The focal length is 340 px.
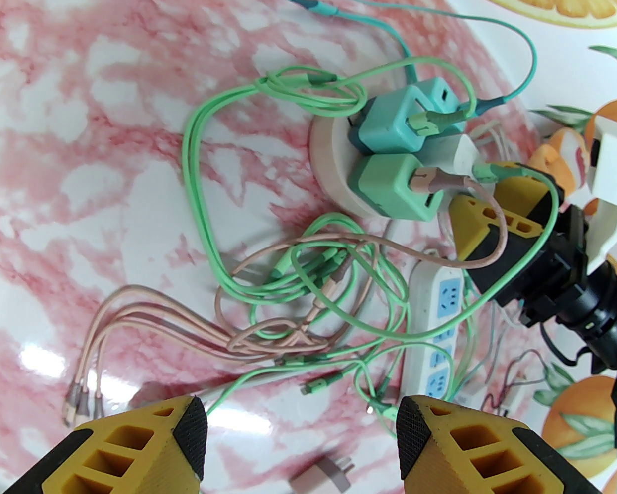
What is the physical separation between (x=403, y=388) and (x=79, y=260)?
0.29m

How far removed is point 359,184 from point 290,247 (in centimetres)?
6.0

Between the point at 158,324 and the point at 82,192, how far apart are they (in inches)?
3.59

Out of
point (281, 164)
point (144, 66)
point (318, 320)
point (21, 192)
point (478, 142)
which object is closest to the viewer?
point (21, 192)

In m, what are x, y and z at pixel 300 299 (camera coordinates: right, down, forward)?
(-0.006, 0.037, 0.234)

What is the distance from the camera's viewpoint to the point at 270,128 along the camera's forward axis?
21.2cm

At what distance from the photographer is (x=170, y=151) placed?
181 mm

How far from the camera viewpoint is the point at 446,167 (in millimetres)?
190

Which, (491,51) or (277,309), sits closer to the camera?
(277,309)

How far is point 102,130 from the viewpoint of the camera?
0.16 m

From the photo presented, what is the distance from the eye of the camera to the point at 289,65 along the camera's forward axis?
0.704 ft

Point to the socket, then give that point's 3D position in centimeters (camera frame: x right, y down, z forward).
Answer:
(329, 160), at (1.3, -5.5, 21.1)

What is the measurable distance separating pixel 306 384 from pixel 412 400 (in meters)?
0.17

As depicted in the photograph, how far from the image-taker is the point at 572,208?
0.17 metres

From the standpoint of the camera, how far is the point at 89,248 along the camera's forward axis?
6.32 inches

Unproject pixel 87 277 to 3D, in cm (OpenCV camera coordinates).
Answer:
(-12.6, 1.7, 16.1)

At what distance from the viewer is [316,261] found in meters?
0.23

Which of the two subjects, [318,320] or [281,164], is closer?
[281,164]
